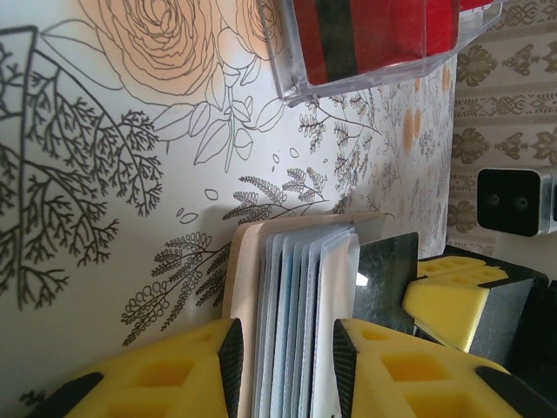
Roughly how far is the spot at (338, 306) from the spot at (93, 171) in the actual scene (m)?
0.084
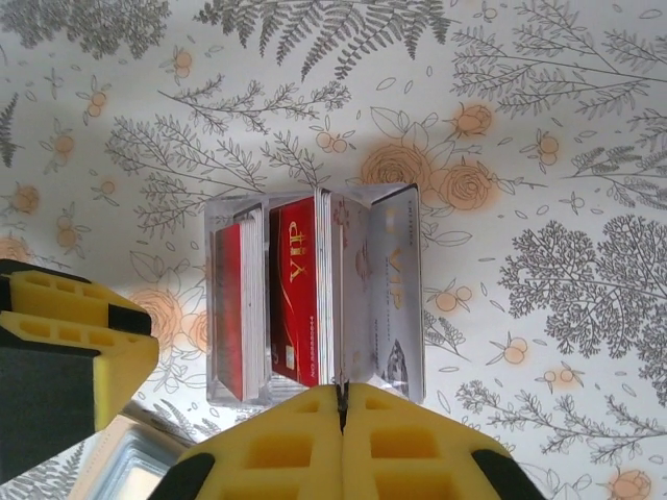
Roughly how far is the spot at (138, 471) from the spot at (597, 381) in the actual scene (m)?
0.261
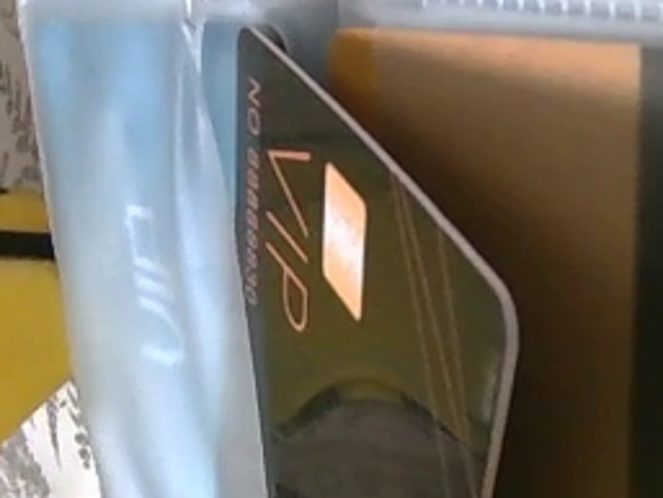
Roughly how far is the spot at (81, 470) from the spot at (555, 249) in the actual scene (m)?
0.179
